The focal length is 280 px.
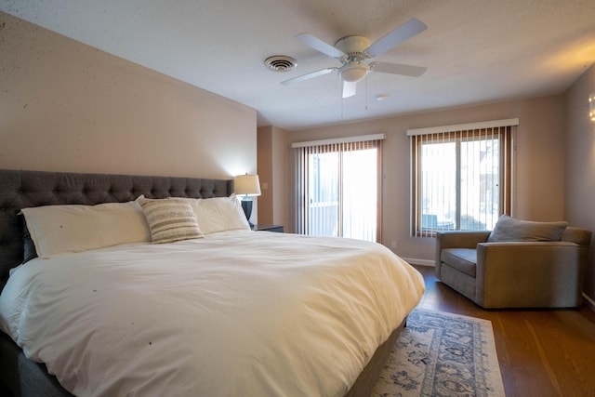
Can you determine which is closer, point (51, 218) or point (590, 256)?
point (51, 218)

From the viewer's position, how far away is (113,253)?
1.56 metres

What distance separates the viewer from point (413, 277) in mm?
1906

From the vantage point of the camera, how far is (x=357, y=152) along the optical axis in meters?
4.55

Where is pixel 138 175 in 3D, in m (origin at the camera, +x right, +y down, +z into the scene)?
(-1.44, -0.21, 2.51)

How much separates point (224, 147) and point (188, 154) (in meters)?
0.54

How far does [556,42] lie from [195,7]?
8.90ft

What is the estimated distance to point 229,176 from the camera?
3.52 m

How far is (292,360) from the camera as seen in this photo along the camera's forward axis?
0.75 meters

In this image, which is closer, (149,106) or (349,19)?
(349,19)

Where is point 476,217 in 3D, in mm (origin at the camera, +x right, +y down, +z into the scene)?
(2409, 250, 3754)

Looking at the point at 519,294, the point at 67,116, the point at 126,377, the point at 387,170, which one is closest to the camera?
the point at 126,377

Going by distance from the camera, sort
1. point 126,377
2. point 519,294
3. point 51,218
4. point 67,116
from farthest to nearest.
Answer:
point 519,294 > point 67,116 > point 51,218 > point 126,377

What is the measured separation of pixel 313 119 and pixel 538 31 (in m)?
2.84

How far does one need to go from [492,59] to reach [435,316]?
2.33 metres

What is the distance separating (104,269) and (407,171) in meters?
3.92

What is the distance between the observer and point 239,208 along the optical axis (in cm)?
289

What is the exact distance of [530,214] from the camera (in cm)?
350

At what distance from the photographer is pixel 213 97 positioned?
129 inches

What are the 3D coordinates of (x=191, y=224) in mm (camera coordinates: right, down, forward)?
(-832, 203, 2180)

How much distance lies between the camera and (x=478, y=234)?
327cm

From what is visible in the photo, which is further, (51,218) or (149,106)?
(149,106)

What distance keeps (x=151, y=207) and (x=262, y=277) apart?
1.41 m
